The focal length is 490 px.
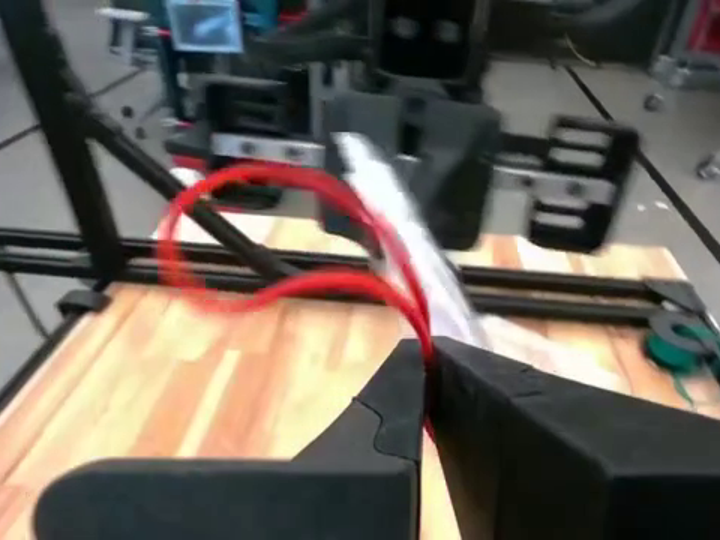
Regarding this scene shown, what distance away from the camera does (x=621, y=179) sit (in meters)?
0.203

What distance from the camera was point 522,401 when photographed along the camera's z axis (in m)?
0.061

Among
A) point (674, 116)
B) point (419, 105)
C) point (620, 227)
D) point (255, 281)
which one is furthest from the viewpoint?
point (674, 116)

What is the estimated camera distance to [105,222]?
0.590 m

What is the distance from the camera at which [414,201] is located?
0.552 ft

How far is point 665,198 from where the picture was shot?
8.015 feet

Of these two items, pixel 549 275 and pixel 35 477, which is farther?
pixel 549 275

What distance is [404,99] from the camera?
19.0cm

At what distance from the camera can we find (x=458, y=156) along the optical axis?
17.9cm

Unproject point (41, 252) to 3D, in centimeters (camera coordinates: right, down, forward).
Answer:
(-42.8, -2.3, 66.2)

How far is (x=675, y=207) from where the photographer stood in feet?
7.772

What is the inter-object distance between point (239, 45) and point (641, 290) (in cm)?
208.6

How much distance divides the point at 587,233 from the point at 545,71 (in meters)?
4.682

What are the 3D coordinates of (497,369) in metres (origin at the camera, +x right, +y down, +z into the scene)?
(0.022, 0.016, 0.076)

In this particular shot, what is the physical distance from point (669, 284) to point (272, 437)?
0.525 meters

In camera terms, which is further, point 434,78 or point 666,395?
point 666,395

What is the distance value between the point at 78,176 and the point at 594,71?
15.636 feet

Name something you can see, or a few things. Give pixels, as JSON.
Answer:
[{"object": "red rubber band", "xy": [269, 225]}]
